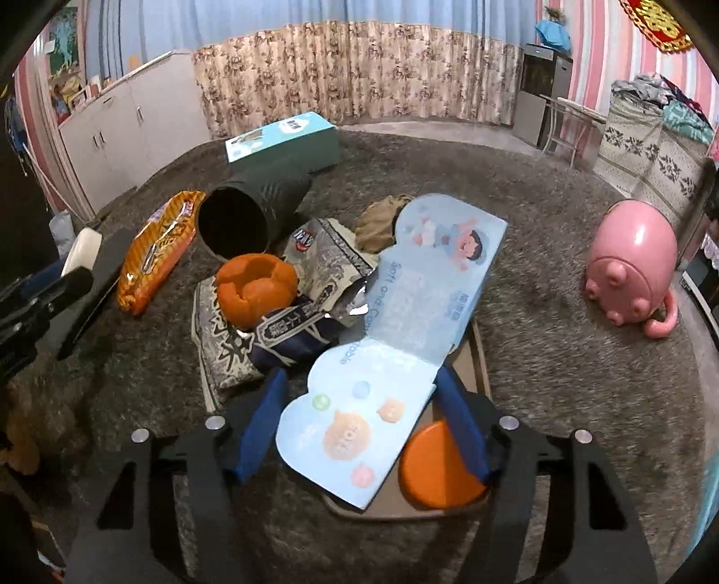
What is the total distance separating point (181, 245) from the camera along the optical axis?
0.673 feet

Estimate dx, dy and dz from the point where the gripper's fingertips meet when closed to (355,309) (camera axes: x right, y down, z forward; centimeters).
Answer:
(-0.4, -3.0, 0.0)

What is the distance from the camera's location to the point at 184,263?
0.622 feet

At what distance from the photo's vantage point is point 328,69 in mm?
1564

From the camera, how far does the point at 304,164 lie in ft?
0.831

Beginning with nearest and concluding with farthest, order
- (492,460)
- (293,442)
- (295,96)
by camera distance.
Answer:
(492,460) → (293,442) → (295,96)

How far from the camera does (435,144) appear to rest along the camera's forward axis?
0.280 meters

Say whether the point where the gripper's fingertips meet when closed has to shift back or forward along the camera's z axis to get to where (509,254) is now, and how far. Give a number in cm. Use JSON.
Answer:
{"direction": "forward", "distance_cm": 4.7}

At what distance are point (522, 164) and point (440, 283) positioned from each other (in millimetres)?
248

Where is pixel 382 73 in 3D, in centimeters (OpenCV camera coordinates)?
(16.7, -177.6, 169.8)

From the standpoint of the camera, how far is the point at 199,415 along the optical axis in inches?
4.44

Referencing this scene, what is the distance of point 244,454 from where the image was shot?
0.213 ft

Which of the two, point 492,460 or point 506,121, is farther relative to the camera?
point 506,121

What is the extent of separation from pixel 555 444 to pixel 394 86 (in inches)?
98.16

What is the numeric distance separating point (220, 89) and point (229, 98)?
4.35 inches

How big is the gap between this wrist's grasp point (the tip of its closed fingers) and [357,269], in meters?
0.049

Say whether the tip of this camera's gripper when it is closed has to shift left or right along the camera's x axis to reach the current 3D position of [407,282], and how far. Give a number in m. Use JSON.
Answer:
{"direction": "right", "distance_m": 0.020}

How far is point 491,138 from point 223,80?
7.174ft

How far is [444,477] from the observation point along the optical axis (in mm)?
86

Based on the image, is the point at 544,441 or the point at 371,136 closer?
the point at 544,441

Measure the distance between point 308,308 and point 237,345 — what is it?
1.69 inches

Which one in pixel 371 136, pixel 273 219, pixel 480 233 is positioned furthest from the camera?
pixel 371 136

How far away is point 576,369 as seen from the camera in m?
0.116

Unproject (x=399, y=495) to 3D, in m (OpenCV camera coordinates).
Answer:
(0.015, 0.079, 0.088)

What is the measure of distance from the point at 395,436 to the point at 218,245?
0.512ft

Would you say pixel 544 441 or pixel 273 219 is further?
pixel 273 219

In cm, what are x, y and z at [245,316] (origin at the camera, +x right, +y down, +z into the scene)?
(-5.9, 1.1, 13.2)
